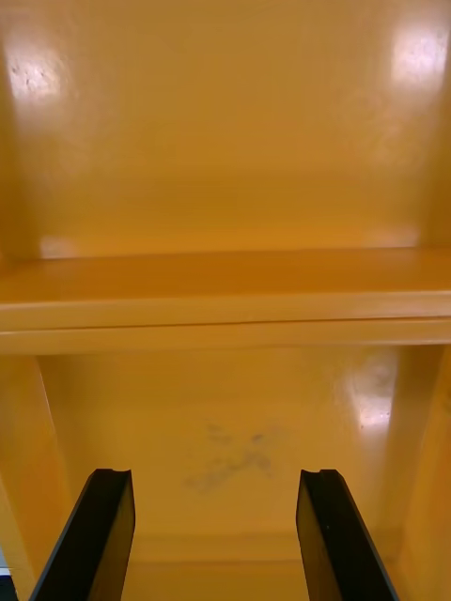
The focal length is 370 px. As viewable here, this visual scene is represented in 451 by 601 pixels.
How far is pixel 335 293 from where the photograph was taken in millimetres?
183

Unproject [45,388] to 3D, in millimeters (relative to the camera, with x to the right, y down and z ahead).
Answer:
(-129, 66, 278)

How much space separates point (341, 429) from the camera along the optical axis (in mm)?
294

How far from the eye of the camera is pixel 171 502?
0.32 m

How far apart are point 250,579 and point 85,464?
18.8 cm

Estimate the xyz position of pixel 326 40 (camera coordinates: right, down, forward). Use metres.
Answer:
(0.059, -0.139, 0.197)

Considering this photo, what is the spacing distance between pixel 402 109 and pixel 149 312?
0.18 meters

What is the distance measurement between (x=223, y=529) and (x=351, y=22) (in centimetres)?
38.8

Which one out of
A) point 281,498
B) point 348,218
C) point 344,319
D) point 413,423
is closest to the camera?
point 344,319

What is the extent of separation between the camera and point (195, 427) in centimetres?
29.2

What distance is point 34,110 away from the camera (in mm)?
208

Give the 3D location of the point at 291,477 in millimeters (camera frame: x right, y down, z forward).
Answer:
(63, 150, 312)

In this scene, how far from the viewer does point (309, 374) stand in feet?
0.90

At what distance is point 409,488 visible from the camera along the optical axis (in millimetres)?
321

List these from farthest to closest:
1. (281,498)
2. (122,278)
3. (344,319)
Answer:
(281,498) → (122,278) → (344,319)

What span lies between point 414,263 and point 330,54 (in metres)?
0.13

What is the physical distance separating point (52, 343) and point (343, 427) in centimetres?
22.6

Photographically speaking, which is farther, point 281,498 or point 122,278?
point 281,498

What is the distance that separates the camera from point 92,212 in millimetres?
229

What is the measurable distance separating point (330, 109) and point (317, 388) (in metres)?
0.19

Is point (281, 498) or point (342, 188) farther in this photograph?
point (281, 498)

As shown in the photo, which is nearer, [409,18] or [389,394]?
[409,18]

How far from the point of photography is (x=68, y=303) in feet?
0.61
